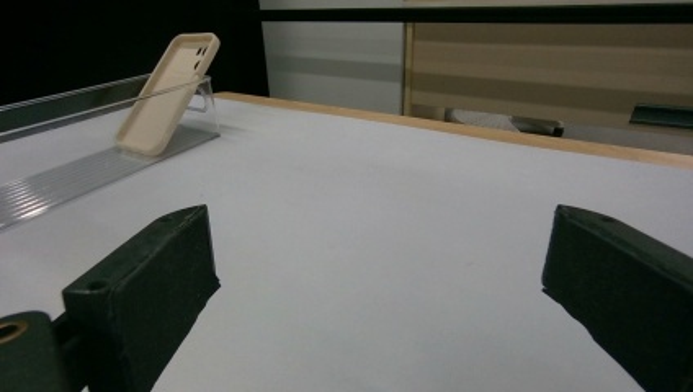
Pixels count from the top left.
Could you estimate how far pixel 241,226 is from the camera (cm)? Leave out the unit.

28.0

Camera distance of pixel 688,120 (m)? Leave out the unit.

1.120

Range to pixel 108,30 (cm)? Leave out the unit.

103.9

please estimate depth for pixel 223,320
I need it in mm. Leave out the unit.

200

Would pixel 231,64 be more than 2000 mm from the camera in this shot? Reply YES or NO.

NO

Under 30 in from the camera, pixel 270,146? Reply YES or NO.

YES

